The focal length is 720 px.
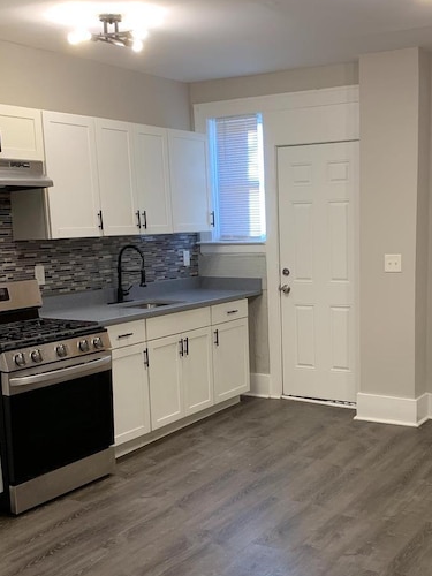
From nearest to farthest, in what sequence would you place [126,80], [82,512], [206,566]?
[206,566]
[82,512]
[126,80]

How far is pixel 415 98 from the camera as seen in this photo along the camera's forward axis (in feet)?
15.2

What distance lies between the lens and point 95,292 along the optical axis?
4.99 m

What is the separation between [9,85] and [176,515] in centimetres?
267

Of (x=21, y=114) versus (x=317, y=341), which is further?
(x=317, y=341)

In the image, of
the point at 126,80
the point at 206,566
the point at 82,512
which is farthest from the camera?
the point at 126,80

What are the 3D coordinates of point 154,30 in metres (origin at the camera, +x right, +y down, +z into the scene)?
(-0.33, -1.42, 4.17)

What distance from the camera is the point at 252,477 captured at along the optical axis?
3.98 metres

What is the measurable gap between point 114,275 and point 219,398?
3.76 feet

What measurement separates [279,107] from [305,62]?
0.43 metres

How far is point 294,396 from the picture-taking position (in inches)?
221

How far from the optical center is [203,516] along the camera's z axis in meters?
3.50

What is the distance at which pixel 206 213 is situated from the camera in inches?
224

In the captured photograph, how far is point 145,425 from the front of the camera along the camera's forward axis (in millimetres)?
4507

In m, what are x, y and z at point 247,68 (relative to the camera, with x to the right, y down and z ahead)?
(0.23, -1.56, 5.28)

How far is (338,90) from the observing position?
513cm

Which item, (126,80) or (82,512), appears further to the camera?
(126,80)

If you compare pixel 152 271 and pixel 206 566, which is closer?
pixel 206 566

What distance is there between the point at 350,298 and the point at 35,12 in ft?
9.11

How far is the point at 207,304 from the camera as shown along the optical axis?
16.6 ft

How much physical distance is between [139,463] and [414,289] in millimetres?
2108

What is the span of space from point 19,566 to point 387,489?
1883 mm

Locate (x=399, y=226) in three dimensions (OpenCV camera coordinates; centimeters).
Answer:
(122, -41, 474)
